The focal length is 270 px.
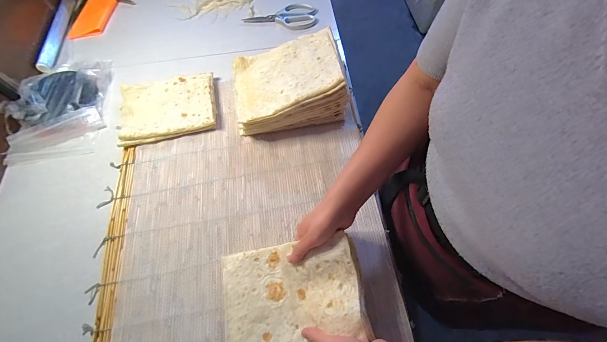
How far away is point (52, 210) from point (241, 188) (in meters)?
0.390

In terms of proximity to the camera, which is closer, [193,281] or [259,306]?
[259,306]

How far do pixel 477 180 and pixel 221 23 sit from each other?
825 millimetres

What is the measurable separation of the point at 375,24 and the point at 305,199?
1.955 metres

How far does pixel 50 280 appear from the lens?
1.657 feet

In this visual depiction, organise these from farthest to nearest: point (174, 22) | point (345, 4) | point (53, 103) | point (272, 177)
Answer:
point (345, 4), point (174, 22), point (53, 103), point (272, 177)

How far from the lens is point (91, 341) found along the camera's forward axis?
46.0cm

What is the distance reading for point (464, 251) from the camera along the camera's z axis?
297mm

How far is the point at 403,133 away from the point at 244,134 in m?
0.351

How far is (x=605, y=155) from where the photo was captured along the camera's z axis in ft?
0.509

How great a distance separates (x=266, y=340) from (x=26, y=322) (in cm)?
42.4

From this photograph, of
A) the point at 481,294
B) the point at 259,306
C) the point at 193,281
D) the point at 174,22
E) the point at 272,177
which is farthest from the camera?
the point at 174,22

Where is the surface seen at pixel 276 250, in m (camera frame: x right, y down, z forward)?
(-0.046, 0.137, 0.474)

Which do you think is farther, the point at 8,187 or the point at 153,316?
the point at 8,187

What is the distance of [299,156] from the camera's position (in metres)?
0.594

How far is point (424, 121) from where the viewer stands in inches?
14.92

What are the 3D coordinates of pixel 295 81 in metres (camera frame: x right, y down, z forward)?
(-0.016, -0.179, 0.551)

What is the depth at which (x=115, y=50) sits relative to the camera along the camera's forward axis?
73.7 centimetres

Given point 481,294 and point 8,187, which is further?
point 8,187

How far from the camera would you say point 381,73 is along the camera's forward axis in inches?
77.58

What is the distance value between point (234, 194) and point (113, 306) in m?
0.279

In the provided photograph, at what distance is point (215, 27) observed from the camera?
2.643ft

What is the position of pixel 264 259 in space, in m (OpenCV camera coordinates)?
(-0.069, 0.154, 0.478)
